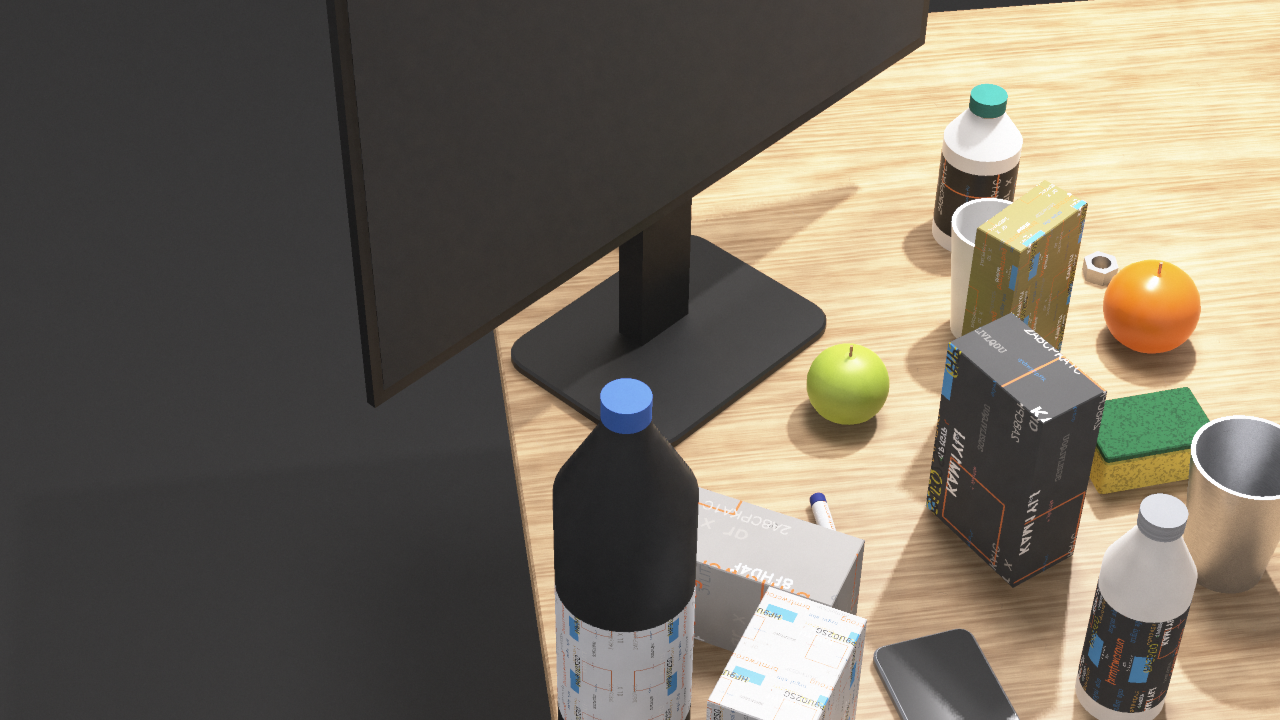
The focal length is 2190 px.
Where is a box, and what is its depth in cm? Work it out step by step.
Position in the image: (1013, 448)
Edge pixels: (936, 434), (1091, 466)
Size in pixels = sqrt((1091 - 936)**2 + (466 - 434)**2) = 158 px
Physical size ~ 11.3 cm
Distance = focal length * physical size / size in pixels = 2190 * 11.3 / 158 = 156.6 cm
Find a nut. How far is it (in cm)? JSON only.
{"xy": [1099, 268], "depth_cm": 181.3}
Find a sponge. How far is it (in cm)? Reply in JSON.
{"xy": [1146, 440], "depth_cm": 162.5}
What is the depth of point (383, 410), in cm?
273.9
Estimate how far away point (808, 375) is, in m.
1.68
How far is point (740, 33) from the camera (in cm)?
161.3
